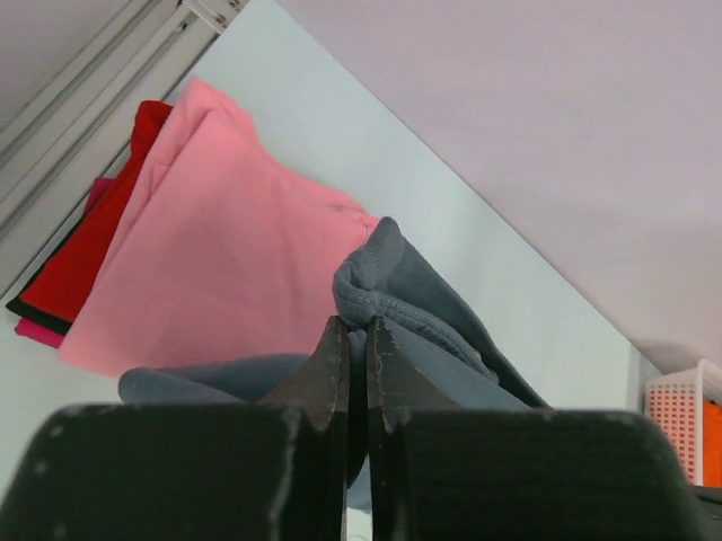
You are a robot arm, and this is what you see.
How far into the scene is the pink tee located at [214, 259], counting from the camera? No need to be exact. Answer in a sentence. From the look of it, the pink tee located at [214, 259] is 13 in from the camera.
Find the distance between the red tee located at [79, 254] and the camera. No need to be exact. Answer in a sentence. Looking through the camera, the red tee located at [79, 254] is about 12 in away.
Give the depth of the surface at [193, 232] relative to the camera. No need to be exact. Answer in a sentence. The camera depth at the surface at [193, 232] is 12 in.
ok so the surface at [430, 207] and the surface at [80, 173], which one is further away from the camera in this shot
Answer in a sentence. Depth comparison of the surface at [430, 207] and the surface at [80, 173]: the farther is the surface at [430, 207].
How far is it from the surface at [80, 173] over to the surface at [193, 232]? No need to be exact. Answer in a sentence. The Euclidean distance from the surface at [80, 173] to the surface at [193, 232] measures 5 in.
